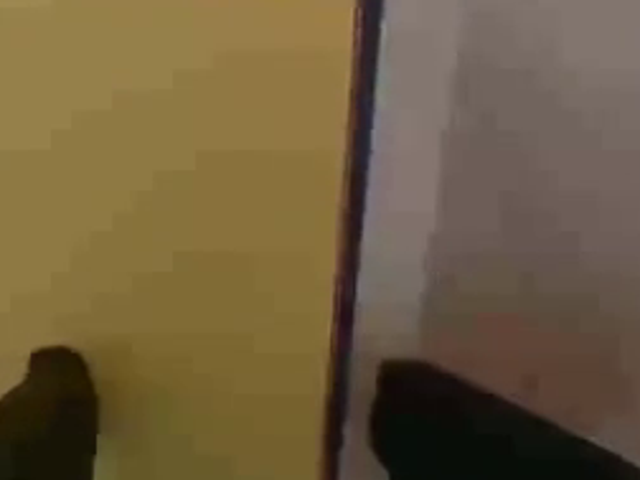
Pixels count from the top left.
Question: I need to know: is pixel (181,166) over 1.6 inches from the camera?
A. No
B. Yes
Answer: B. Yes

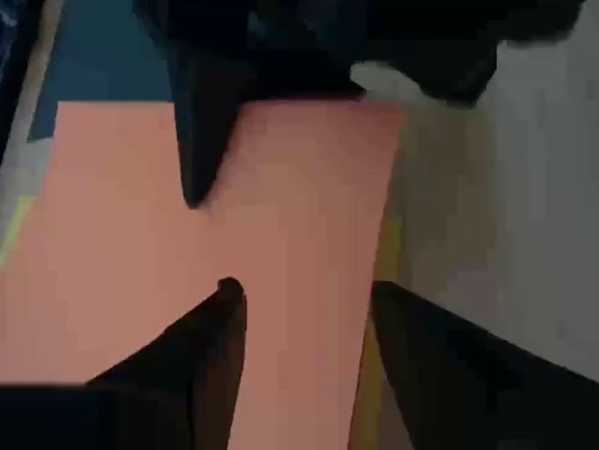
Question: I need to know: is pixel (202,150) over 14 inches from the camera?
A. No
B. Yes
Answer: A. No

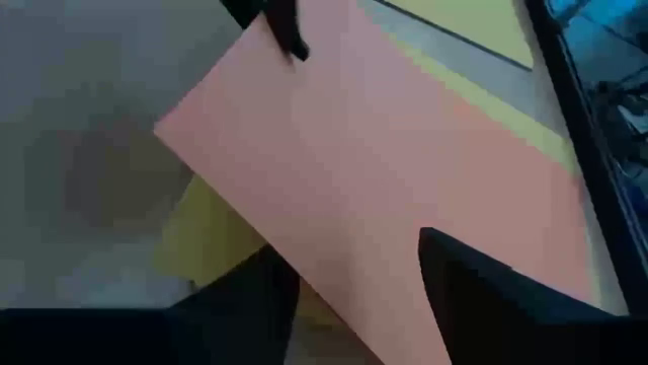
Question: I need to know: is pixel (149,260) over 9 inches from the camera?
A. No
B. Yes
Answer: A. No

